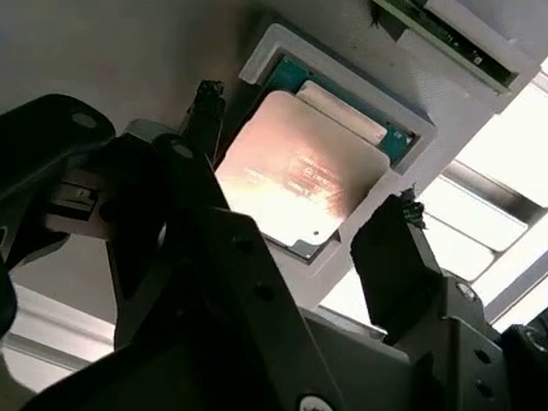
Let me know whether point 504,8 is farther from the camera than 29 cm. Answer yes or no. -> No
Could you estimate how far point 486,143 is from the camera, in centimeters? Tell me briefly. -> Its depth is about 17.2 cm.
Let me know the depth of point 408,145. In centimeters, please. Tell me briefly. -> Maybe 15.1 cm.
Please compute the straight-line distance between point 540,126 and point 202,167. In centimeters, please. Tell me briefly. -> Roughly 12.1 cm in a straight line.
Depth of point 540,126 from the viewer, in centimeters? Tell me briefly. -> Estimated at 16.9 cm.
